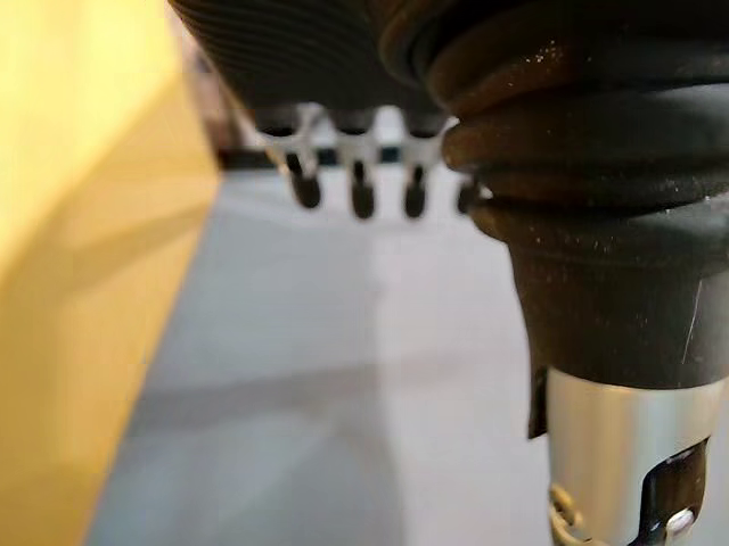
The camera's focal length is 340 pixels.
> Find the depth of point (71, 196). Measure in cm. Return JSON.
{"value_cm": 27}
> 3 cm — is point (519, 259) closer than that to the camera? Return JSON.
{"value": false}
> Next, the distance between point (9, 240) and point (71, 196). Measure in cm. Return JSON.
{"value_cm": 7}
